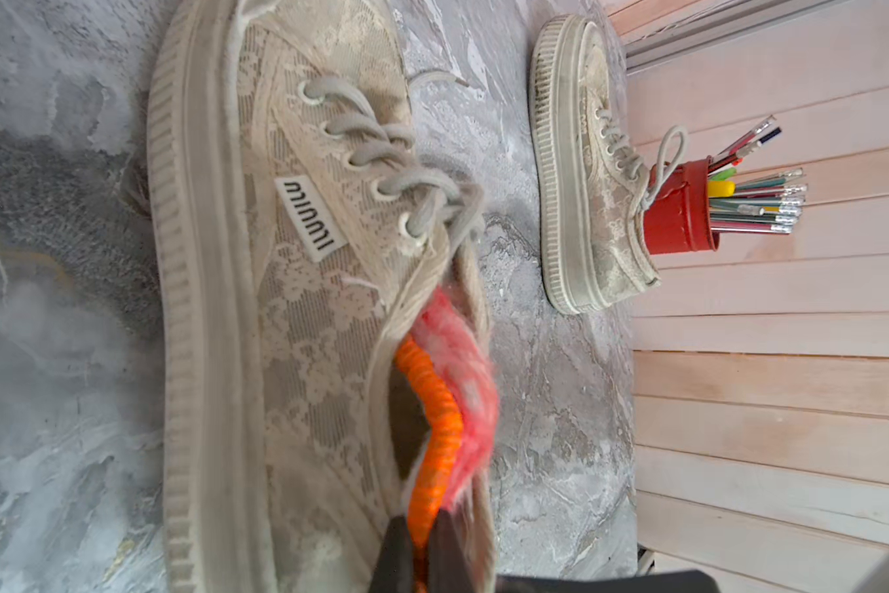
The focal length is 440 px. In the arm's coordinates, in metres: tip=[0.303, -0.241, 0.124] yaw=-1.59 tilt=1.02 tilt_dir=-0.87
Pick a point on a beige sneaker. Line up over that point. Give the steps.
Beige sneaker: at (591, 170)
Going straight down, the gripper lands at: (194, 455)
Gap right in the image ≈ 0.285 m
Gap up in the image ≈ 0.171 m
Image right, in the arm's axes = (cos(yaw), sin(yaw)) = (cos(-1.59), sin(-1.59)) = (-0.019, -1.000)
Image up, in the arm's axes = (-sin(yaw), cos(yaw)) = (1.000, -0.019)
Move = gap right × image right + gap up × image up = 0.285 × (-0.019, -1.000) + 0.171 × (1.000, -0.019) = (0.166, -0.288) m
Target = tip + move = (0.303, -0.241) + (0.166, -0.288) = (0.469, -0.529) m
Length of the move = √(0.166² + (-0.288)²) = 0.332 m
Lined up already (within 0.02 m)? 0.332 ≥ 0.02, so no
